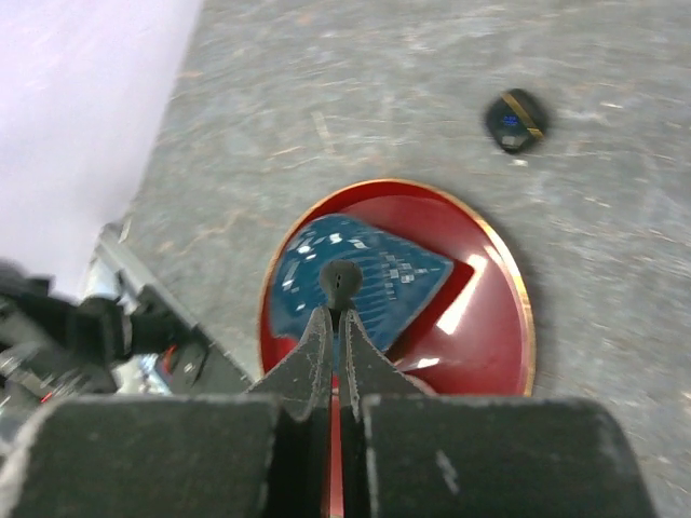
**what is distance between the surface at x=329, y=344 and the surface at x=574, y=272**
approximately 0.286 metres

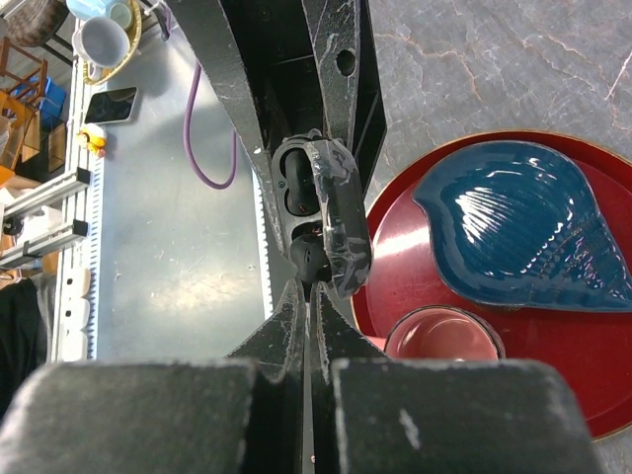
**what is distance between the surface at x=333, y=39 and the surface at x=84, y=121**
approximately 0.817 metres

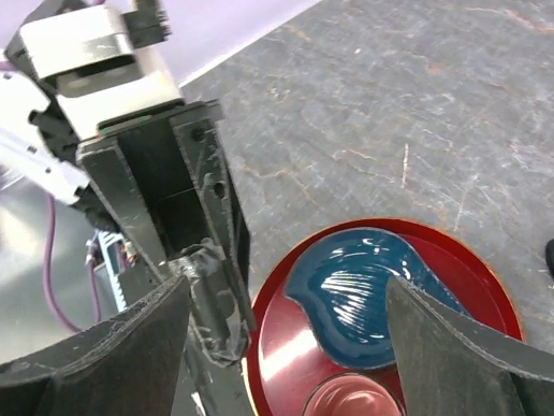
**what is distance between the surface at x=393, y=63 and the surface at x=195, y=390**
approximately 0.543 metres

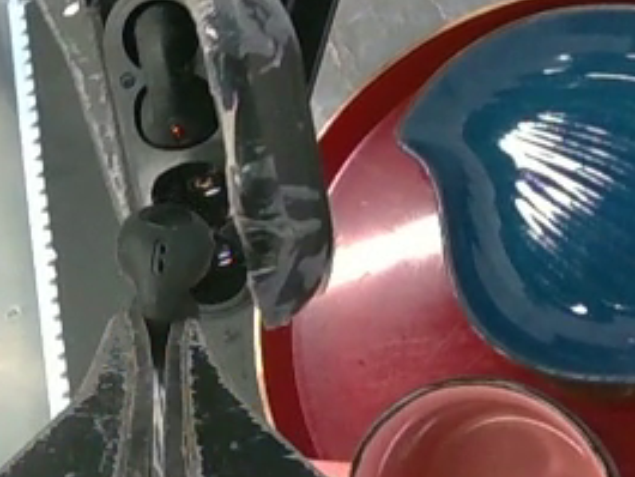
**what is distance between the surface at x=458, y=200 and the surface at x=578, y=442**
approximately 0.143 metres

